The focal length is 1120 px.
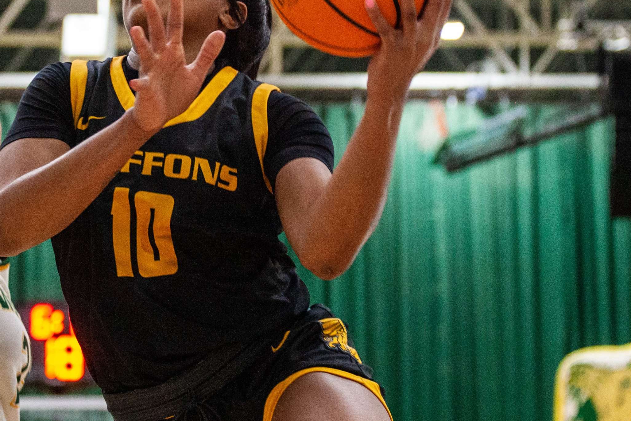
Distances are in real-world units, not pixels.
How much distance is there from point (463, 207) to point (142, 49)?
9.94 m

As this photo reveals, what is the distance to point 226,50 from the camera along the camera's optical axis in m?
2.43

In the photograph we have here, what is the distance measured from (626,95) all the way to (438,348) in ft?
11.5

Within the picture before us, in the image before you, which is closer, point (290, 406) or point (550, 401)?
point (290, 406)

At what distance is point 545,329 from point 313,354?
9.70m

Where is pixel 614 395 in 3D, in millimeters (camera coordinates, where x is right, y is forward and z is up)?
(2843, 11230, -1764)

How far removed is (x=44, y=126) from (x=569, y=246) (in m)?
9.91

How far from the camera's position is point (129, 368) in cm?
213

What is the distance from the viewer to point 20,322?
2318 mm

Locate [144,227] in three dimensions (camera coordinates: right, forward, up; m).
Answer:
(-0.32, 2.10, -0.03)

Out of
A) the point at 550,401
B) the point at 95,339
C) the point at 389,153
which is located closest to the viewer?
the point at 389,153

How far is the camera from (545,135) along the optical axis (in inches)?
412

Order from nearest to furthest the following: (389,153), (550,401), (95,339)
(389,153), (95,339), (550,401)

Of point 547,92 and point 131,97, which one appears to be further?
point 547,92

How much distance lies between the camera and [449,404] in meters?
11.3

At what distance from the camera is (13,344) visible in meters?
2.37

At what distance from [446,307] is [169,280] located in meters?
9.50

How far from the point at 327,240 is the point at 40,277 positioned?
30.9ft

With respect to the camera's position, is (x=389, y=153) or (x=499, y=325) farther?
(x=499, y=325)

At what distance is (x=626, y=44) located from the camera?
10.6 metres

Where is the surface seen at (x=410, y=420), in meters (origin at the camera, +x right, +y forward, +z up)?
(0.91, 11.21, -2.04)

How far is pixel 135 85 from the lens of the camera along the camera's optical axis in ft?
5.83

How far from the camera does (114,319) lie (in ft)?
6.96
